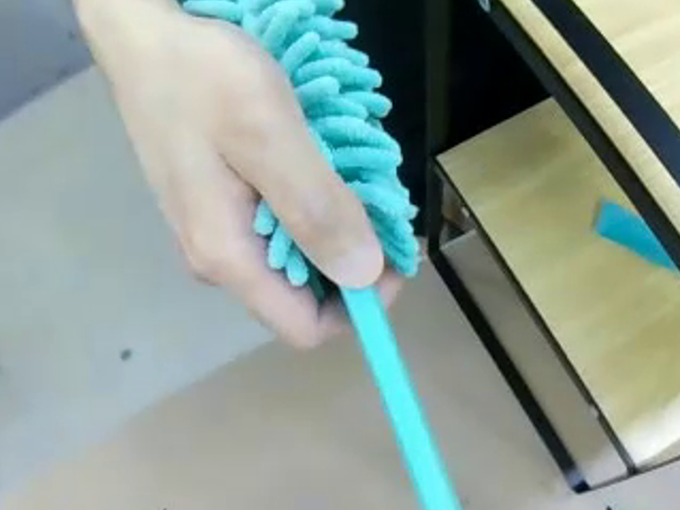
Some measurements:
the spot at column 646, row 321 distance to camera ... 0.381 metres.
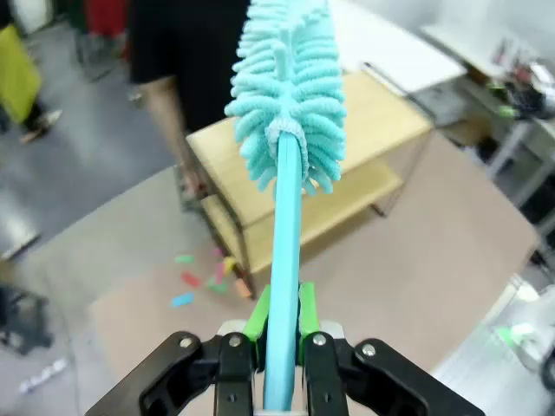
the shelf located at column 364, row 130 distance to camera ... 0.509 metres.
